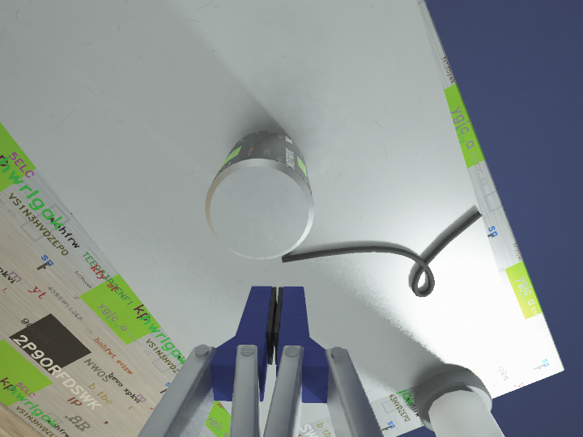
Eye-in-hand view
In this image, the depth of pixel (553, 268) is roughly 146.3 centimeters.
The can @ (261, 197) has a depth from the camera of 24.2 centimeters.
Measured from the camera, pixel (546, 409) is 177.4 centimeters away.
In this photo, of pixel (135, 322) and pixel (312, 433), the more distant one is pixel (312, 433).
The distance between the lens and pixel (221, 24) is 30.0 centimeters.
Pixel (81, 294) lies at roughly 40.0 centimeters from the camera.
